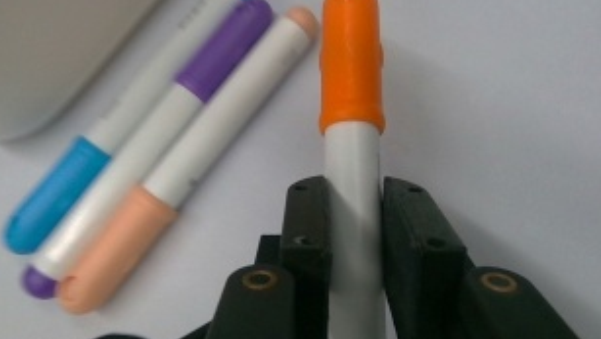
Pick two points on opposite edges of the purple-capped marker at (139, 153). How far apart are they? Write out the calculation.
True span ≈ 13.5 cm
Edges: (29, 292), (263, 0)
Span in pixels = sqrt((263 - 29)^2 + (292 - 0)^2) = 374 px
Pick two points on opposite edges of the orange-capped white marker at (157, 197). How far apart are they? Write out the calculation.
True span ≈ 13.5 cm
Edges: (66, 309), (310, 12)
Span in pixels = sqrt((310 - 66)^2 + (309 - 12)^2) = 384 px
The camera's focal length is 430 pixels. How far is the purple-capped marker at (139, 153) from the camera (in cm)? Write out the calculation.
Distance from the camera = focal length * true span / span in pixels = 430 * 13.5 / 374 = 15.5 cm
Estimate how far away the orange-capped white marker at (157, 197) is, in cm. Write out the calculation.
Distance from the camera = focal length * true span / span in pixels = 430 * 13.5 / 384 = 15.1 cm
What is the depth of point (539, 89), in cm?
14.8
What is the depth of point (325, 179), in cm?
10.2
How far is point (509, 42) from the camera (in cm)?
15.6
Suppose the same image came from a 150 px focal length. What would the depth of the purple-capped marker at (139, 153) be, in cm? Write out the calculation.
Distance from the camera = focal length * true span / span in pixels = 150 * 13.5 / 374 = 5.4 cm
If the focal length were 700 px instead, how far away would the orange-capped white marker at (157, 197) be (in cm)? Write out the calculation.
Distance from the camera = focal length * true span / span in pixels = 700 * 13.5 / 384 = 24.6 cm
